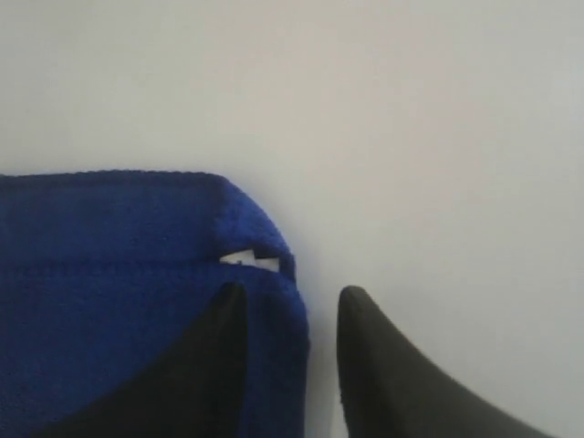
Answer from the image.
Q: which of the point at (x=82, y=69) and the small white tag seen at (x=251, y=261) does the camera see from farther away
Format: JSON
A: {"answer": "point at (x=82, y=69)"}
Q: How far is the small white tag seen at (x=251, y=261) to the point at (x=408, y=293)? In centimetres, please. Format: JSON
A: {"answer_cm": 4.8}
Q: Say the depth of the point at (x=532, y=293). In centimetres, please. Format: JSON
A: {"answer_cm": 12.9}
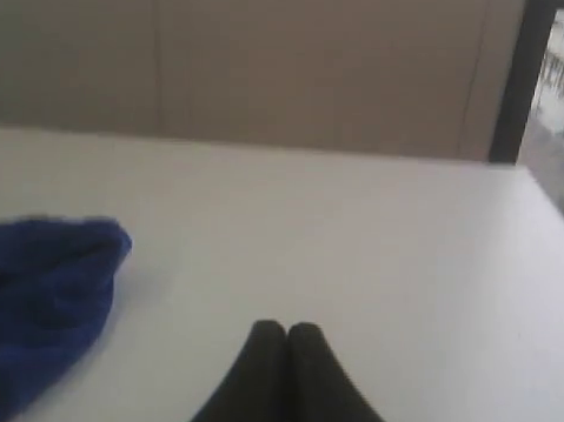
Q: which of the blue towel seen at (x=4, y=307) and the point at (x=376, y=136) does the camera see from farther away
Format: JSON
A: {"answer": "point at (x=376, y=136)"}
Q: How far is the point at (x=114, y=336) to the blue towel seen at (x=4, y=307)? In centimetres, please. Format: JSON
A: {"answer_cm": 7.5}
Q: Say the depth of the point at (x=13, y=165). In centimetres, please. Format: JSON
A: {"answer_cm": 66.2}
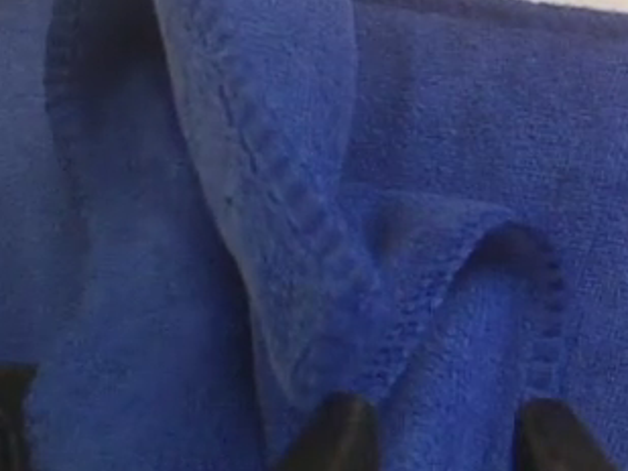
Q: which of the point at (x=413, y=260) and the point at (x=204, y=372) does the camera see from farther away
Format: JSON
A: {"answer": "point at (x=204, y=372)"}
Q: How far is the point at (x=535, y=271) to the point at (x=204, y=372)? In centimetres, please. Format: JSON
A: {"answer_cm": 6.6}
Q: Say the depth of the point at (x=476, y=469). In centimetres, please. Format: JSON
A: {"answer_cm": 18.0}
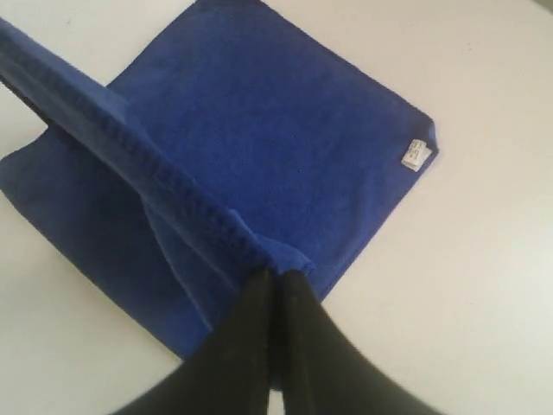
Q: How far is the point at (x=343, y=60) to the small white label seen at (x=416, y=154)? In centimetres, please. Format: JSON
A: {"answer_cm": 12.0}
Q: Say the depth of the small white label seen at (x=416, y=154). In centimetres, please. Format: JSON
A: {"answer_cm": 40.2}
